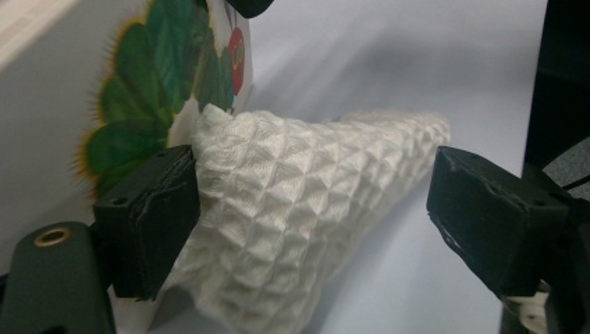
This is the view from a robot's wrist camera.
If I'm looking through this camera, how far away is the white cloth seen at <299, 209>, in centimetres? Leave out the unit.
10.6
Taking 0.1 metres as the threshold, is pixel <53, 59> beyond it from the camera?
No.
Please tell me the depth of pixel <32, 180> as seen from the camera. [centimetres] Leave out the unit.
7.1
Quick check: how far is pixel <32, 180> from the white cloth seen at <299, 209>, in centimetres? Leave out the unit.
7.4
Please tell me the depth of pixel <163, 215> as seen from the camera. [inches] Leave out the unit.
3.0
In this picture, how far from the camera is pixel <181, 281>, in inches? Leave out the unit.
4.4
